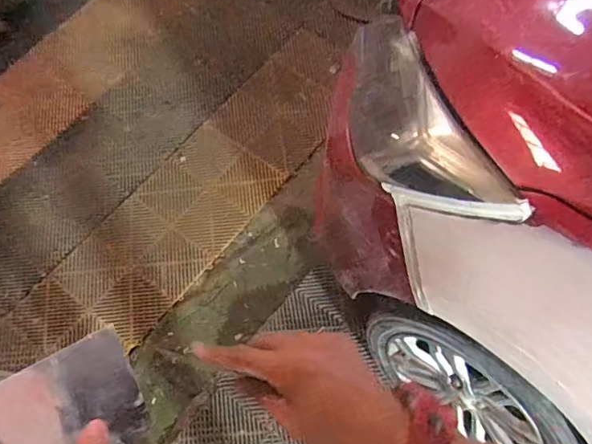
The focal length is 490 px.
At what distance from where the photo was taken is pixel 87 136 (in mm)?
1838

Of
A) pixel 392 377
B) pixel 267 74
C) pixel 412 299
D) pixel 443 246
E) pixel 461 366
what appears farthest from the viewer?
pixel 267 74

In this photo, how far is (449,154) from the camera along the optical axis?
844mm

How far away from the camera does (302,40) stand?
2107 mm

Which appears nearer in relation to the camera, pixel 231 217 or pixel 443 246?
pixel 443 246

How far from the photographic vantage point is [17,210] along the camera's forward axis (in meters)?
1.712

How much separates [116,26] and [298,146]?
92.4 centimetres

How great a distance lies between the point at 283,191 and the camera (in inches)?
70.10

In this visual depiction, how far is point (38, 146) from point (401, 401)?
1.855 metres

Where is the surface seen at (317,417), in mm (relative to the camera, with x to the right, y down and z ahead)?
(17, 153, 373)

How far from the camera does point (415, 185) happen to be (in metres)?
0.898

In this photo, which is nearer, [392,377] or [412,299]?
[412,299]

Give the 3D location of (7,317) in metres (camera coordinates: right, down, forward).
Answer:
(-0.961, 0.315, 1.514)

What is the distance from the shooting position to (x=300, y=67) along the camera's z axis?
2.035 metres

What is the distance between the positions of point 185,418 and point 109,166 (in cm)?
95.8

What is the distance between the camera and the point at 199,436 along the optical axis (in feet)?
4.487

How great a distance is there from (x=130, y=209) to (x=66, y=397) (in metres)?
1.431

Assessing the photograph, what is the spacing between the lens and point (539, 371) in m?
0.850

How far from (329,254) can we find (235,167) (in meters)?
0.707

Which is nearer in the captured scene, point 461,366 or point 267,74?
point 461,366

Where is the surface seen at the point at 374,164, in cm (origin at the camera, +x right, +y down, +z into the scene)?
(14.1, -10.3, 94.8)

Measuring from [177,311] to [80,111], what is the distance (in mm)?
901

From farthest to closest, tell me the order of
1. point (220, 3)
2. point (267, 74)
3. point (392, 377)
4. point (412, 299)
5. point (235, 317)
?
1. point (220, 3)
2. point (267, 74)
3. point (235, 317)
4. point (392, 377)
5. point (412, 299)
